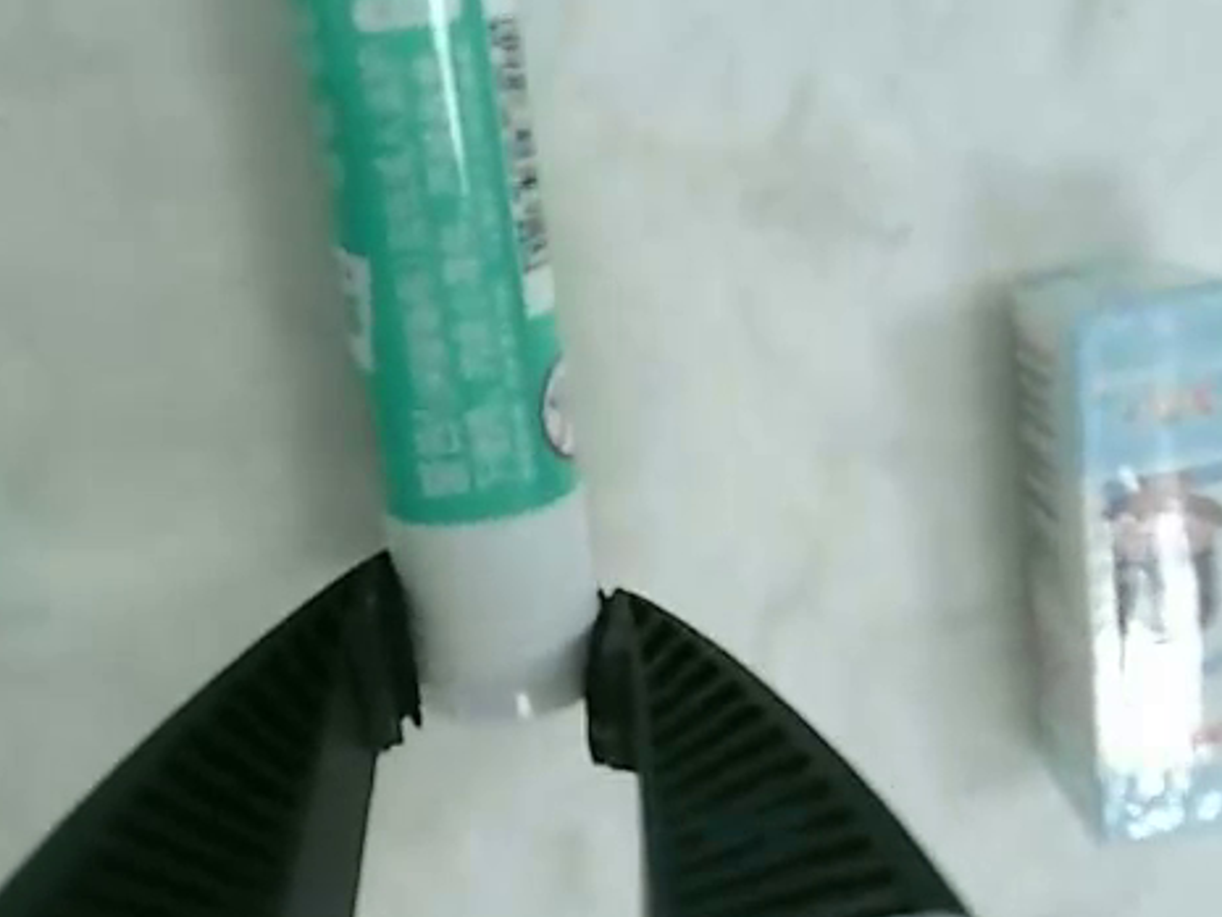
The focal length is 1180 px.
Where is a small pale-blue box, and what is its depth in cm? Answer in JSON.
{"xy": [1123, 545], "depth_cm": 11.6}
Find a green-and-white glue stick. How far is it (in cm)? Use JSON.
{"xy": [448, 269], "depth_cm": 11.1}
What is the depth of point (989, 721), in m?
0.133
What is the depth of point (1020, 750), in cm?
13.5
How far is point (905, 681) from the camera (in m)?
0.132
